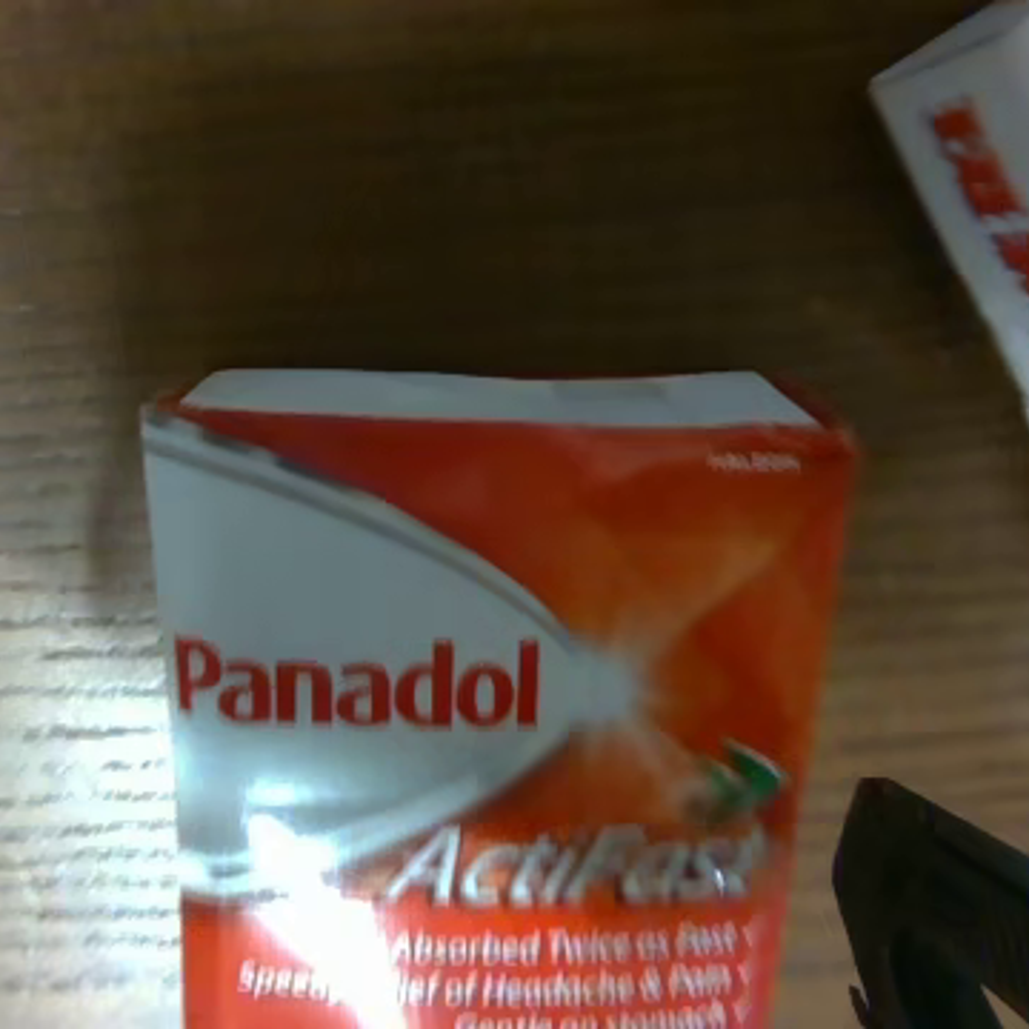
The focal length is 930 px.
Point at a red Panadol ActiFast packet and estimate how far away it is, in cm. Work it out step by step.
Position in the image: (495, 570)
Opposite edges: (172, 700), (816, 700)
Size in pixels = 816 - 172 = 644 px
Physical size: about 6.6 cm
Distance from the camera = focal length * physical size / size in pixels = 930 * 6.6 / 644 = 9.5 cm
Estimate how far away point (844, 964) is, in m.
0.141
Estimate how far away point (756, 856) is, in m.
0.098
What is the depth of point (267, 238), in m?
0.116
